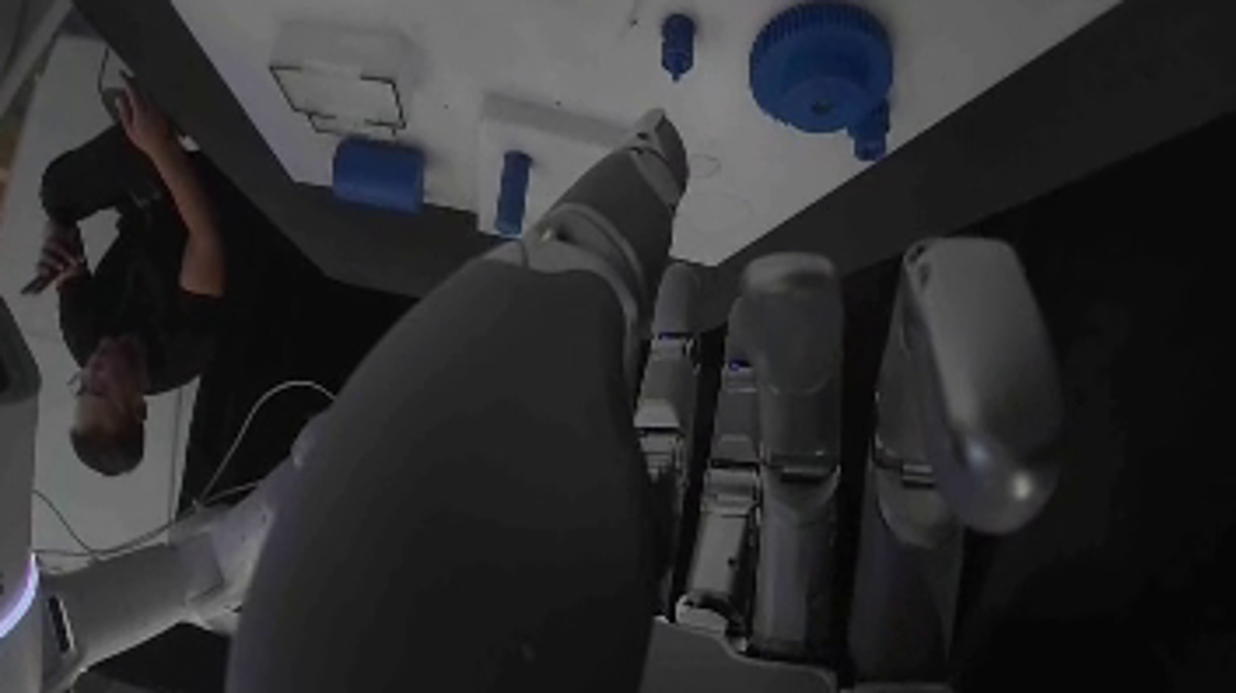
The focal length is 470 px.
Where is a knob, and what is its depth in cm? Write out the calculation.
Position in the image: (824, 54)
Edges: (821, 1), (821, 134)
Apparent size = 134 - 1 = 133 px
True size ~ 4.9 cm
Distance from the camera = focal length * true size / apparent size = 470 * 4.9 / 133 = 17.3 cm
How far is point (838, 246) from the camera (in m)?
0.35
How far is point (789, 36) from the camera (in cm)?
15.9
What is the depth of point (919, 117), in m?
0.19
